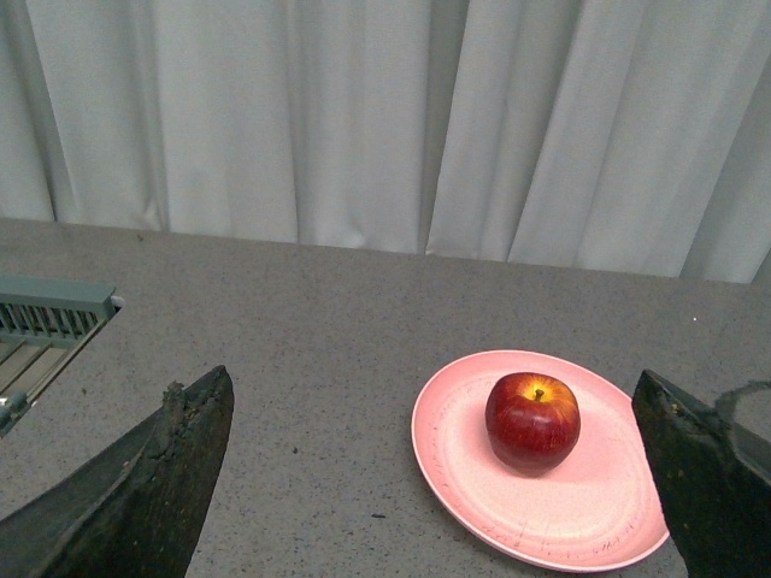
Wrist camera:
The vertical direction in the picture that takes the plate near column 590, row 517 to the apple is up.
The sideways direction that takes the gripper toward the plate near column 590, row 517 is right.
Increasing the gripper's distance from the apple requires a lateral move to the left.
